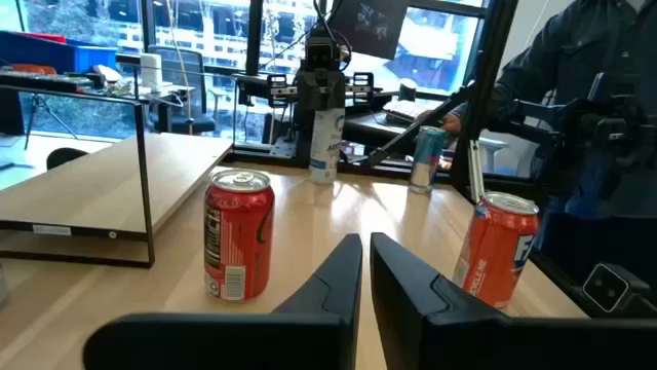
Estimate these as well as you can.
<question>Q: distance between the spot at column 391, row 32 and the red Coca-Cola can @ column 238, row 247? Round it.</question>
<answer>126 cm</answer>
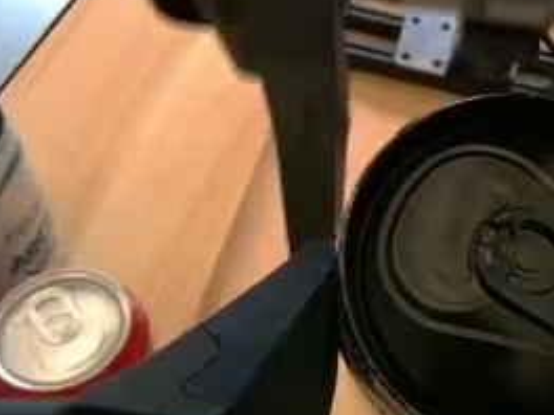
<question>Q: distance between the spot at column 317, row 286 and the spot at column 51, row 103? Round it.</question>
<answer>50 cm</answer>
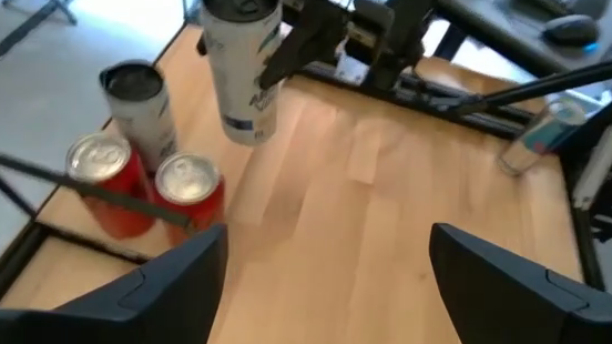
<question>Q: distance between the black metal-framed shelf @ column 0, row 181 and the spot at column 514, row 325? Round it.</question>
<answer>42 cm</answer>
